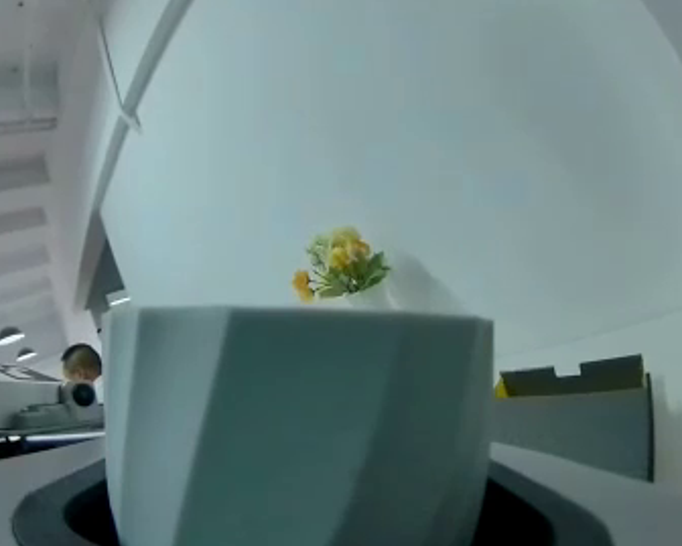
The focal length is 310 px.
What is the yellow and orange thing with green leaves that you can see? It's a small bunch of flowers.
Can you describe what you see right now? A pale faceted cup fills the foreground in front of a white wall, with yellow and orange flowers behind it, a gray open-topped container to the right, and part of a person's head and a camera-like device to the left.
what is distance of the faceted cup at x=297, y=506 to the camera ~5.3 centimetres
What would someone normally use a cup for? A cup is normally used for holding drinks.
